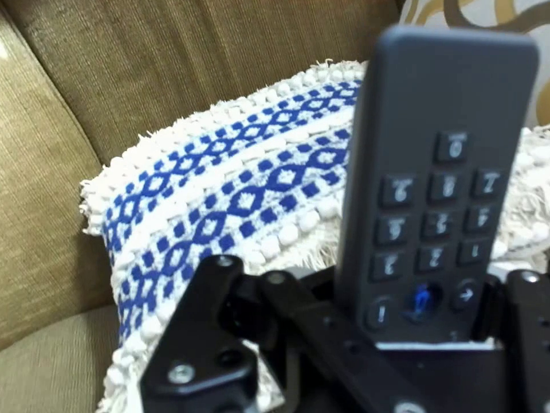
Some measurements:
Depth check: which is nearer the camera, the surface at column 40, row 125 or the black remote seen at column 435, row 161? black remote seen at column 435, row 161
Work out how far the surface at column 156, row 134 is from the camera's viewpoint. Measure in cm. 60.5
What's the spatial distance between the black remote seen at column 435, row 161 and the surface at column 40, row 125? Measure in cm. 64.3
How far into the scene is the surface at column 408, row 307, counting from the camera? Measure in cm. 11.8
How far into the scene is the surface at column 52, row 285, counting from the camera? Measure in cm. 66.7
